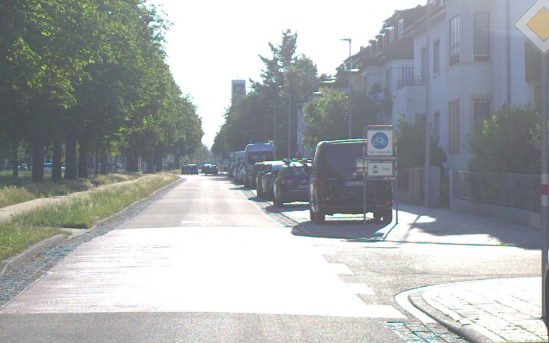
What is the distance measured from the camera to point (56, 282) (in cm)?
1981

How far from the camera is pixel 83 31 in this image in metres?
51.3

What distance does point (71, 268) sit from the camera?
22.1 meters

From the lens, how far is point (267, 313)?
16.2 metres

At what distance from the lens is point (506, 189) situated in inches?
1563

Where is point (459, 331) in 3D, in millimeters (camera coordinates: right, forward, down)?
(1689, 15130, 1453)

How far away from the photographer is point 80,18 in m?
51.1

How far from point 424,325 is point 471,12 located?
43.2 meters

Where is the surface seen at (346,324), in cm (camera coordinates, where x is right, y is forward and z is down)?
(67, 1539, 142)

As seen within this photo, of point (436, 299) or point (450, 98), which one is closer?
point (436, 299)

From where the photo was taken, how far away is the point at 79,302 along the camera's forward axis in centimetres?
1706

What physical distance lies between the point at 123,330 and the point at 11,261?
7.67m

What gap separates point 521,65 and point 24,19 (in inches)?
771

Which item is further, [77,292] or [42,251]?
[42,251]

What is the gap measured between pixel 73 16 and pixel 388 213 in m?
15.3

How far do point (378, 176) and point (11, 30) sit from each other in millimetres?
10420

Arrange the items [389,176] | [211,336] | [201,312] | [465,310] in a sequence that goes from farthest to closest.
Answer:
[389,176] > [465,310] > [201,312] > [211,336]

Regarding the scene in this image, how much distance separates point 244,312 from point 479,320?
7.42 feet

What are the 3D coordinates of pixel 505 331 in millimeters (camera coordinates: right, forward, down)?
(2044, 14627, 1408)

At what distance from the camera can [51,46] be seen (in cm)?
4929

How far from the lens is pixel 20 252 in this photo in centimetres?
2314

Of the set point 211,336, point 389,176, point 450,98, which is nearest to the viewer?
point 211,336

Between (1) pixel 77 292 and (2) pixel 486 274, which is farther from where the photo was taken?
(2) pixel 486 274
